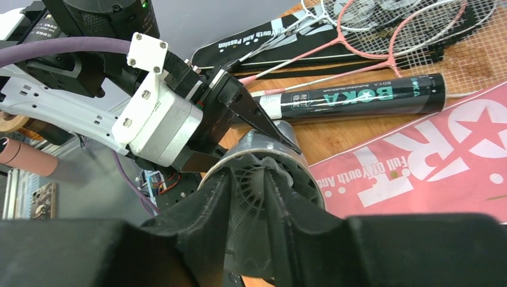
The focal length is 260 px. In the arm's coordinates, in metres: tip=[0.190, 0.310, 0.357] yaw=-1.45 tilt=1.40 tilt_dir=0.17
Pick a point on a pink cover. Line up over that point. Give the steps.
Pink cover: pixel (430, 167)
Where the gripper would land: (240, 173)
Offset right in the picture ≈ 0.203 m
Offset up in the picture ≈ 0.106 m
Picture right, in the arm's axes = (cos(yaw), sin(yaw)) = (cos(-1.45), sin(-1.45)) = (0.121, -0.993)
Picture up, in the arm's axes = (-sin(yaw), cos(yaw)) = (0.993, 0.121)
Move = offset right · picture right + offset up · picture up = 0.203 · (0.121, -0.993) + 0.106 · (0.993, 0.121) = (0.130, -0.189) m
Target = tip + move = (0.190, 0.310) + (0.130, -0.189) = (0.320, 0.121) m
Length of the move = √(0.130² + (-0.189)²) = 0.229 m
Already lined up (within 0.02 m)? 0.229 ≥ 0.02, so no
